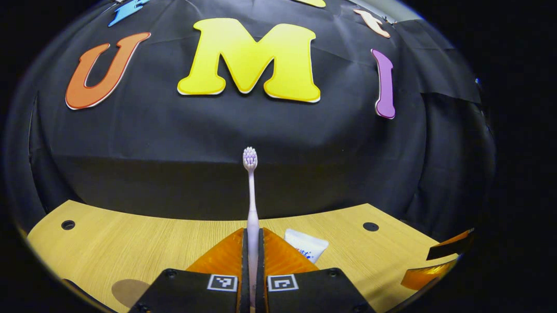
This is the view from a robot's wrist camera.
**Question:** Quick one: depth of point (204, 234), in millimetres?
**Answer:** Its depth is about 324 mm.

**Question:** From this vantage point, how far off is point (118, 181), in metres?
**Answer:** Close to 0.277 m.

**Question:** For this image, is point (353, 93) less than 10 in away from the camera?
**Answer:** no

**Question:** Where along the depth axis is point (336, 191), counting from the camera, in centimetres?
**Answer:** The depth is 54.0 cm.

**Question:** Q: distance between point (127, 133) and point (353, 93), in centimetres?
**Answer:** Just about 65.8 cm.

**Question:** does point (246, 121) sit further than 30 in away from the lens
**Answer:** no

